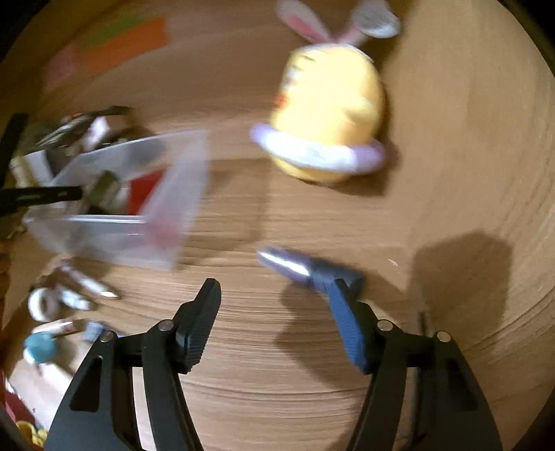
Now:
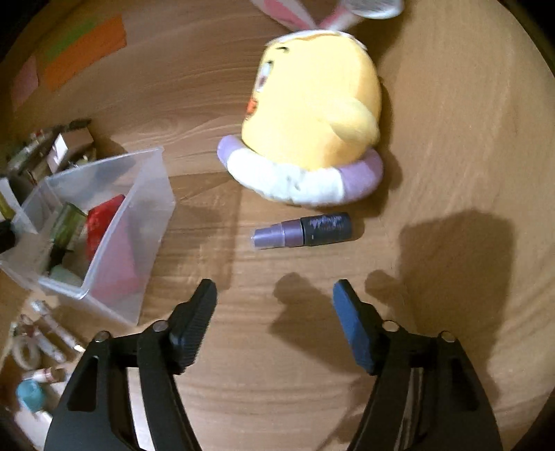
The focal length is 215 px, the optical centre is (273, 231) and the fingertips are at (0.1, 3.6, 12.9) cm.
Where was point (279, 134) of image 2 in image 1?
[306, 120]
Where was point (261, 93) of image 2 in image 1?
[292, 92]
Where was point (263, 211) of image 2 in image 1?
[287, 187]
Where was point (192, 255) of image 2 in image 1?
[226, 217]
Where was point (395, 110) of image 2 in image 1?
[395, 107]
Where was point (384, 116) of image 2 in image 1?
[386, 111]
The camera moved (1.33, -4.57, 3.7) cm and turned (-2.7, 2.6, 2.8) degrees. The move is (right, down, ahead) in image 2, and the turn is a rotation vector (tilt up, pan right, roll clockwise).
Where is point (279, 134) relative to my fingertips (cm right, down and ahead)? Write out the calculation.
In image 1: (306, 120)
Lens distortion: too large to triangulate
Depth by eye ~ 14.5 cm
Right of the camera ~ 0.5 cm
Down from the camera ~ -7.0 cm
Offset = (right, down, depth) - fingertips = (0.5, -7.0, 14.5) - (0.1, 3.6, 12.9) = (0.4, -10.6, 1.6) cm
Between the fingers? no
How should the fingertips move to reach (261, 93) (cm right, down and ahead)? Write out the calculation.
In image 1: (292, 92)
Lens distortion: too large to triangulate
Depth by eye ~ 14.8 cm
Right of the camera ~ -1.0 cm
Down from the camera ~ -11.1 cm
Offset = (right, down, depth) - fingertips = (-1.0, -11.1, 14.8) - (0.1, 3.6, 12.9) = (-1.1, -14.7, 1.9) cm
Between the fingers? no
